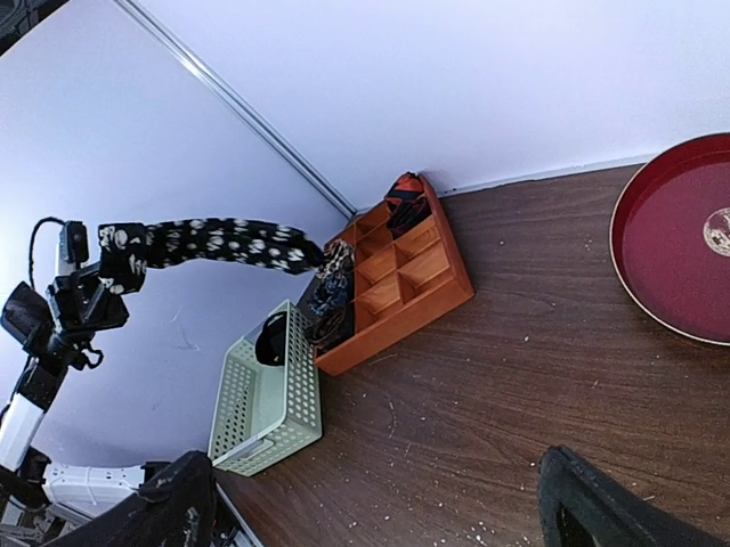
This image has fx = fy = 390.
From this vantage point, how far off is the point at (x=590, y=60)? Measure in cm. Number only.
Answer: 40.0
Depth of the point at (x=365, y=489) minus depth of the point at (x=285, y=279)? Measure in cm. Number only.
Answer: -49.1
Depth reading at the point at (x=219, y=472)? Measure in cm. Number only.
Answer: 66.4
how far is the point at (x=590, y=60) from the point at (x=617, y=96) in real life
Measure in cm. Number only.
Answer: 6.3
